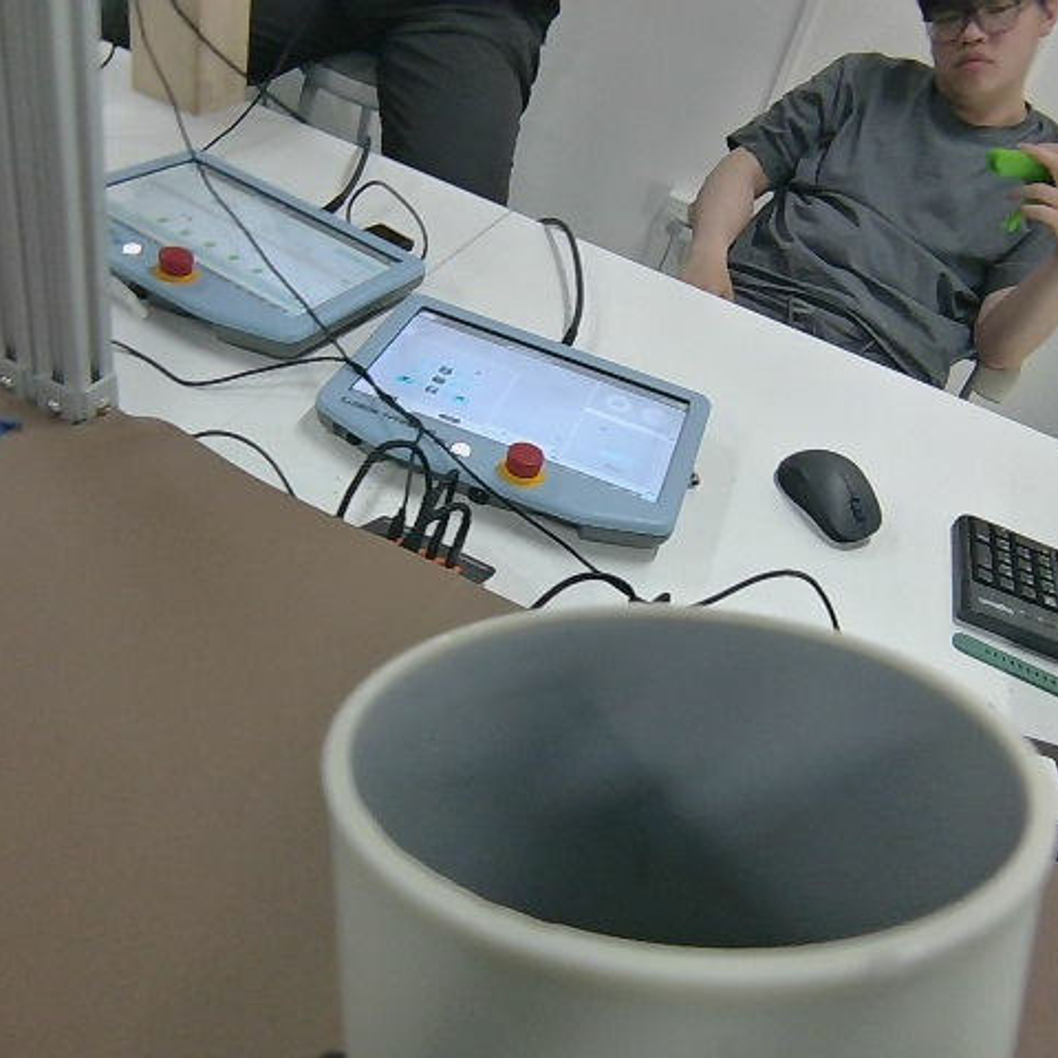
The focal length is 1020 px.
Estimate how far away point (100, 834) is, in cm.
41.6
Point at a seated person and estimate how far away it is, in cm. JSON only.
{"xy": [918, 177], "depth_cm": 155.1}
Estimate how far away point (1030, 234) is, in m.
1.524
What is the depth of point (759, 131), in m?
1.661
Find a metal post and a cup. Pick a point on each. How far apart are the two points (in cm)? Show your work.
Metal post: pixel (34, 199), depth ≈ 50.5 cm
Cup: pixel (684, 880), depth ≈ 15.1 cm
Offset across the image ≈ 35.4 cm
Depth offset = 50.5 − 15.1 = 35.4 cm
Distance = √(offset across the image² + depth offset²) = √(35.4² + 35.4²) = 50.1 cm
